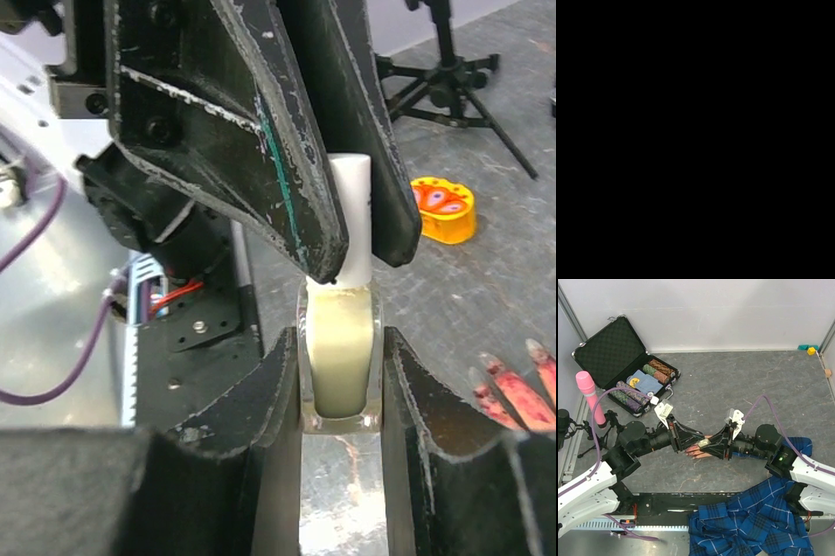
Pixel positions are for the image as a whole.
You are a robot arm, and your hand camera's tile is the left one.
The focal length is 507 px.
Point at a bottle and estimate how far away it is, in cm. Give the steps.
Location: (339, 376)
Opposite edges: (299, 294), (379, 294)
Span in the image = 379 - 299 = 80 px
Physical span ≈ 2.0 cm
Distance = focal length · physical span / span in the image = 507 · 2.0 / 80 = 12.7 cm
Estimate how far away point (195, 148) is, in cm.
14.0
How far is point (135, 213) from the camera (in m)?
0.380
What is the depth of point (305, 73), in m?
0.126
